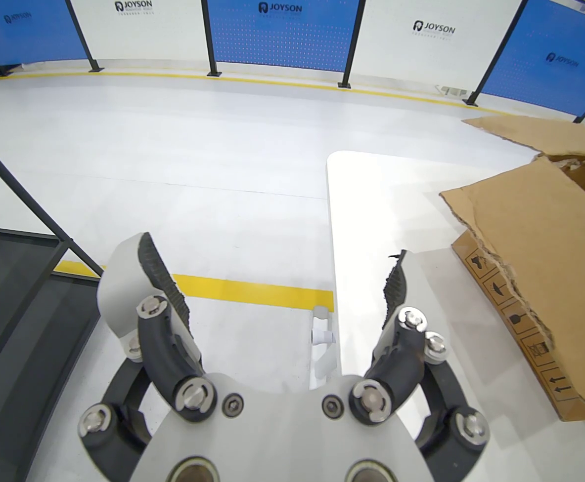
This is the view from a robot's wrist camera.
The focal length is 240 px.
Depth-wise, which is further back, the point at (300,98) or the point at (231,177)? The point at (300,98)
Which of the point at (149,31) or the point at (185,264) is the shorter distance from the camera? The point at (185,264)
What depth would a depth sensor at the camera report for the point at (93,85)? 2.04m
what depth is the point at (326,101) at 2.18m
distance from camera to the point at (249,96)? 2.12m
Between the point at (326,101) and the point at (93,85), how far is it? 2.23m
